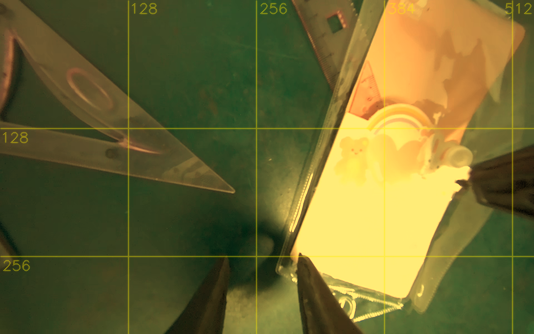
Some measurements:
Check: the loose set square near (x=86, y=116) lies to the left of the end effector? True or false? True.
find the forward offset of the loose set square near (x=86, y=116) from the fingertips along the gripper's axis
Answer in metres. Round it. 0.02
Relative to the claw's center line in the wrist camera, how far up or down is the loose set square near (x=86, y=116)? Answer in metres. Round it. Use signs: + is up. 0.07
